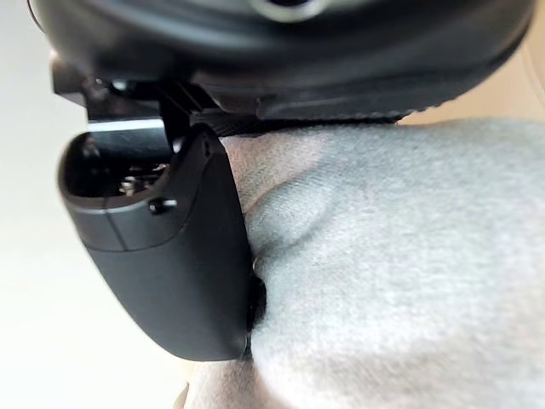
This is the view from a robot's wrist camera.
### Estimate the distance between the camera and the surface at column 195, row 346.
7cm

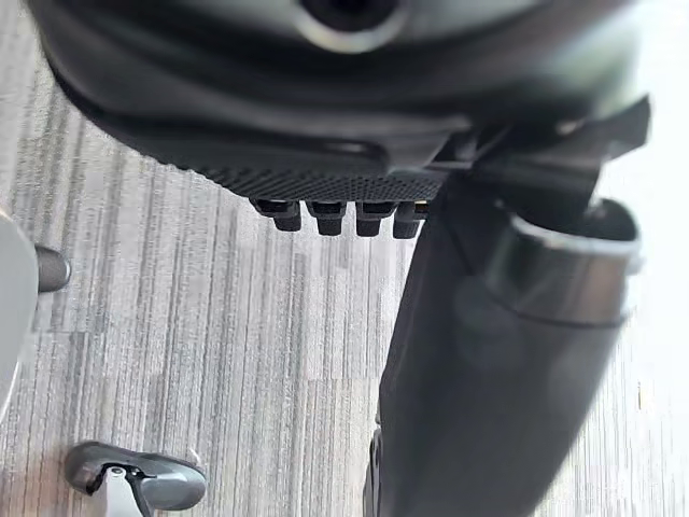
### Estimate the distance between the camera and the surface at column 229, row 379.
57cm

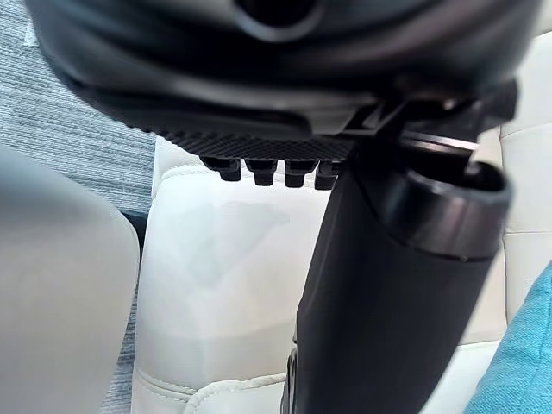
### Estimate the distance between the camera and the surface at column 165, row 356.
22cm

